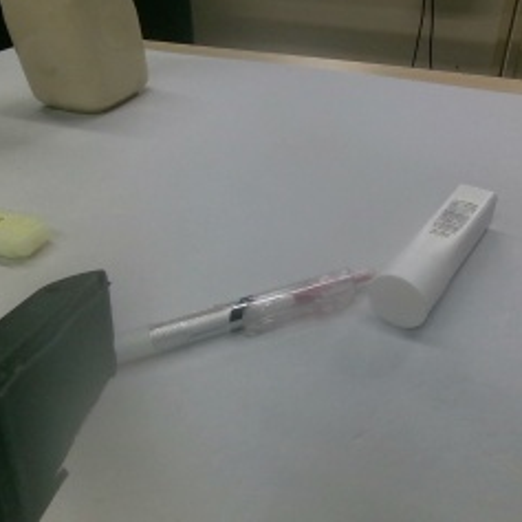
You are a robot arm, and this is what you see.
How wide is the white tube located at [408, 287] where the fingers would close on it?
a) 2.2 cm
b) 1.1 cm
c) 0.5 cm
a

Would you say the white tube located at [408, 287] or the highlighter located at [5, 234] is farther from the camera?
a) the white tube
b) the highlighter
b

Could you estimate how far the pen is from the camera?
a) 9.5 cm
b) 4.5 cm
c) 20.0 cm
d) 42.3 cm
c

